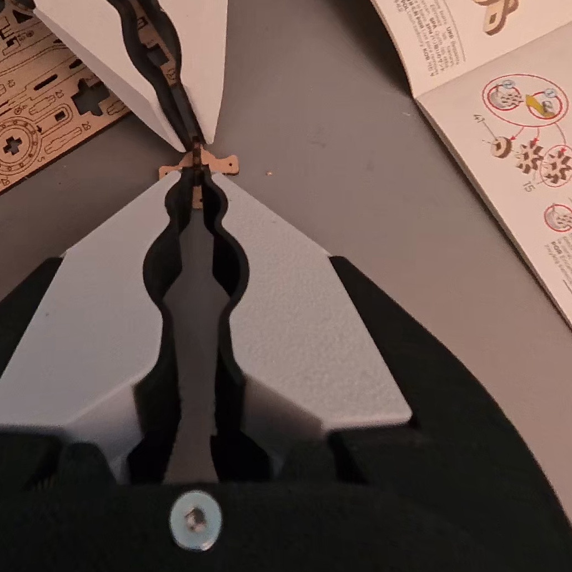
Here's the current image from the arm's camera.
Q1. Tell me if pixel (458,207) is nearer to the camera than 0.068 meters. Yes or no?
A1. No.

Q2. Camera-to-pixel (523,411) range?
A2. The picture puts pixel (523,411) at a depth of 0.153 meters.

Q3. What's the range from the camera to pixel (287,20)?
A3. The distance between the camera and pixel (287,20) comes out to 0.162 meters.

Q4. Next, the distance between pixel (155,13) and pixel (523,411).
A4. A straight line from pixel (155,13) to pixel (523,411) would be 0.188 meters long.

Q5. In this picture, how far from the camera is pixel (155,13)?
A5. Looking through the camera, pixel (155,13) is about 0.162 meters away.

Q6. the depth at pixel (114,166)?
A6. Pixel (114,166) sits 0.157 meters from the camera.

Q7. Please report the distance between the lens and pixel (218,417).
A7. The distance from the camera to pixel (218,417) is 0.148 meters.

